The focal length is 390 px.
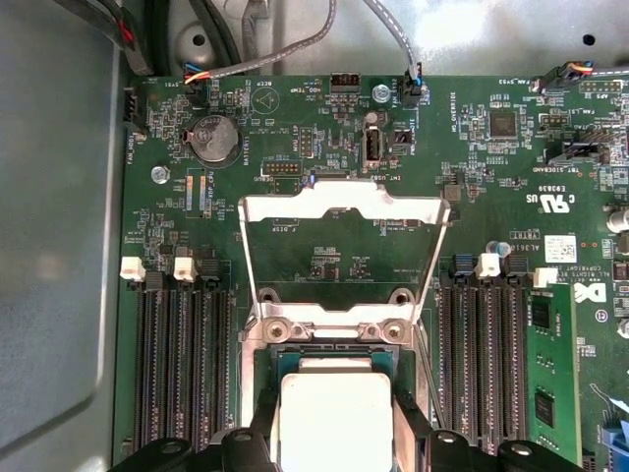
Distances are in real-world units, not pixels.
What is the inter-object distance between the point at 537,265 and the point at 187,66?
162 millimetres

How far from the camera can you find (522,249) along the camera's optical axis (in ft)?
0.53

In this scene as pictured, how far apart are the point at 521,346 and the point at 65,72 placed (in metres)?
0.20

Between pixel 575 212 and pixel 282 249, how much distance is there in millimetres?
124

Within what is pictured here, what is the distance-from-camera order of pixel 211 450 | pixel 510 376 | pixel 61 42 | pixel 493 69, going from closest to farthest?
pixel 211 450 → pixel 61 42 → pixel 510 376 → pixel 493 69

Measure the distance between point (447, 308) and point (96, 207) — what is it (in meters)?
0.15

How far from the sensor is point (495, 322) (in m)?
0.15

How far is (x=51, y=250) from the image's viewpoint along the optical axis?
0.415ft

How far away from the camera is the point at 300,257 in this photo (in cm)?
16.3

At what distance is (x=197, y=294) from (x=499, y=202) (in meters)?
0.13

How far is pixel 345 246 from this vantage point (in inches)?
6.40

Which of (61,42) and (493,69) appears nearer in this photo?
(61,42)

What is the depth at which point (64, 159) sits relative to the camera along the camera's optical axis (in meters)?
0.13

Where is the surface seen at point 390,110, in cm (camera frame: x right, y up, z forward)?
(3.3, 5.6, 16.7)

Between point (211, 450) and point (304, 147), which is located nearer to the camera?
point (211, 450)

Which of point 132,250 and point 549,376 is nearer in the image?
point 549,376

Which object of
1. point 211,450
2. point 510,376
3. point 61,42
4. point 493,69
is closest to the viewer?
point 211,450

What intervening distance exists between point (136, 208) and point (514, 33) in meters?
0.19

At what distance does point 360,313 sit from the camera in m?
0.15

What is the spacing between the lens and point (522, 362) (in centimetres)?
15.2

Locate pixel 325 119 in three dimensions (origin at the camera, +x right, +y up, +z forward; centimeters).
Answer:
(0.5, 5.2, 16.7)

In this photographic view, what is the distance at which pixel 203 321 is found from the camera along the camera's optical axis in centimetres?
15.9

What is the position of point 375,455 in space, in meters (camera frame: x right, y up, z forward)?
(0.023, -0.080, 0.144)
